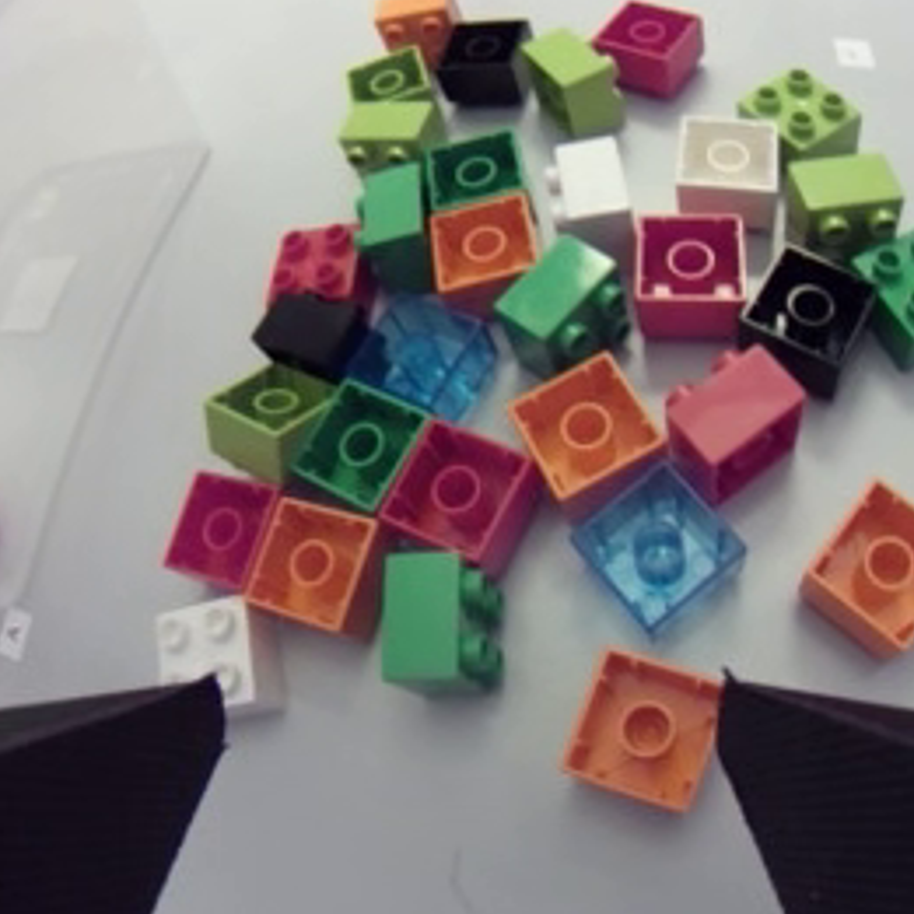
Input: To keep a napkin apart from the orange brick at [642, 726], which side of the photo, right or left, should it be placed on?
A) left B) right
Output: A
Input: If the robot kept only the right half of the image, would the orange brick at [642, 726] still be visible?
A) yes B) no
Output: A
